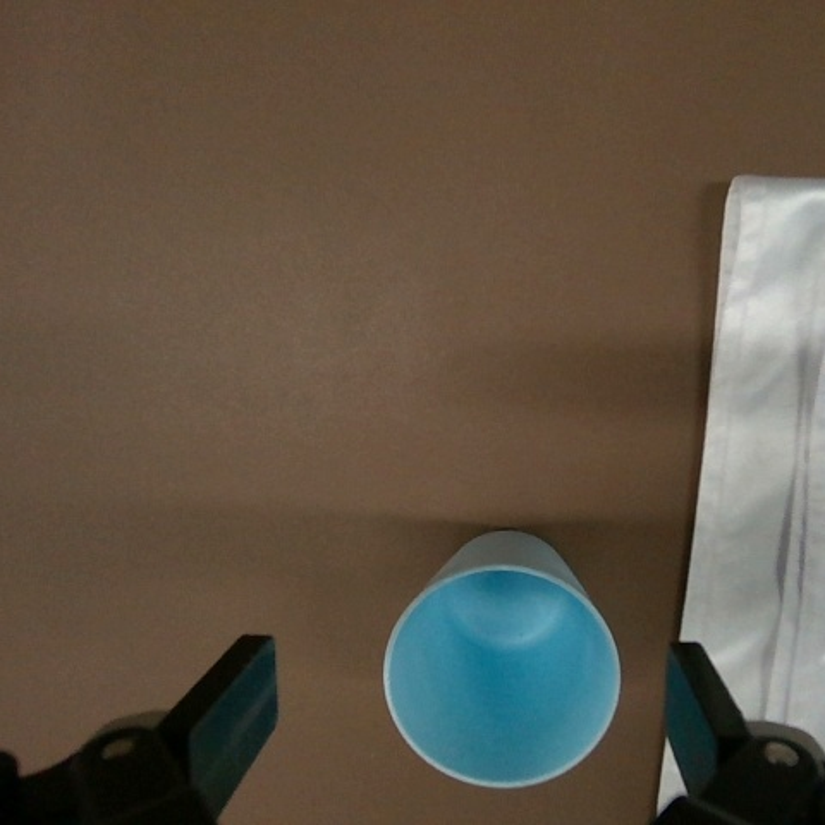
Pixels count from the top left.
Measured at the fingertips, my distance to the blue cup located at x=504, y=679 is 13 cm.
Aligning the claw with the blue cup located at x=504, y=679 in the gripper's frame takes 1 cm to the right and 6 cm down.
